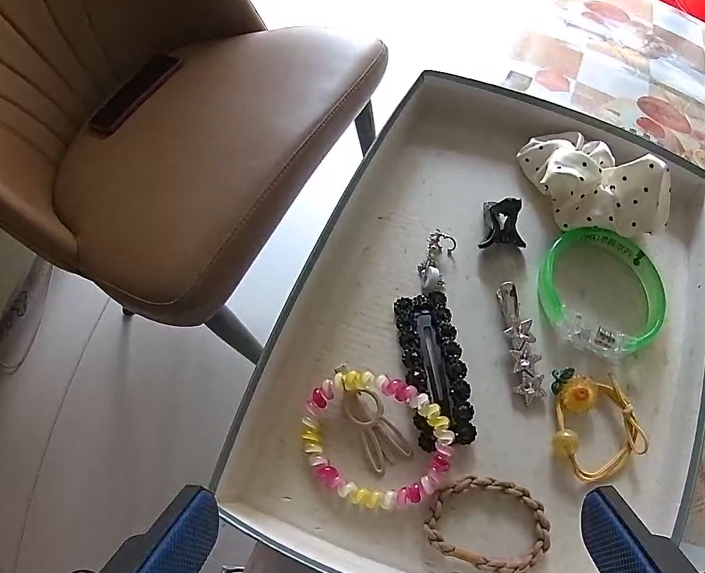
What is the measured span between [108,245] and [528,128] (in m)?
0.445

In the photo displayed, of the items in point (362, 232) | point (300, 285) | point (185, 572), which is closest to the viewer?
point (185, 572)

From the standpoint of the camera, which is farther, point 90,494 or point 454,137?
point 90,494

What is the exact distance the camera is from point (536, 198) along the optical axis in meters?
0.252

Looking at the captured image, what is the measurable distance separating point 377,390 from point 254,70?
1.711ft

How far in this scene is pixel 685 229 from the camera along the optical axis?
0.235 meters

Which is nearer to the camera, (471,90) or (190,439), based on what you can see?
(471,90)

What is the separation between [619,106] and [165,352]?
0.904 m

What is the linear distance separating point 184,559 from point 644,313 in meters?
0.250

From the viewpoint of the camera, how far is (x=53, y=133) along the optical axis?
1.832ft

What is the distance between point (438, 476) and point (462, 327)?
78 millimetres

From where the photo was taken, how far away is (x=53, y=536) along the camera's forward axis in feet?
2.420

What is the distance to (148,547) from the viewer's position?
0.074 metres

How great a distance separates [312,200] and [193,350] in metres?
0.420

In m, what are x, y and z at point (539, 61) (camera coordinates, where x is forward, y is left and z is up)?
(0.326, -0.154, 0.206)

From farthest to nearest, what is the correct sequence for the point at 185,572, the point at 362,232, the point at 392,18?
the point at 392,18
the point at 362,232
the point at 185,572

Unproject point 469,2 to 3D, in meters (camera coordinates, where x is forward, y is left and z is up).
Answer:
(1.365, -0.392, 1.090)

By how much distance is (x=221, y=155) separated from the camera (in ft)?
1.589

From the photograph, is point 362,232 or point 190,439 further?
point 190,439

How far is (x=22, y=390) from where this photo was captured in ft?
2.985

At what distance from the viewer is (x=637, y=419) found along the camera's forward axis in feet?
0.615

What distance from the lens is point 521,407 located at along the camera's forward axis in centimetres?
19.9

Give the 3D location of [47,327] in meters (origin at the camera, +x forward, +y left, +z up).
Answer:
(0.981, 0.828, -0.068)
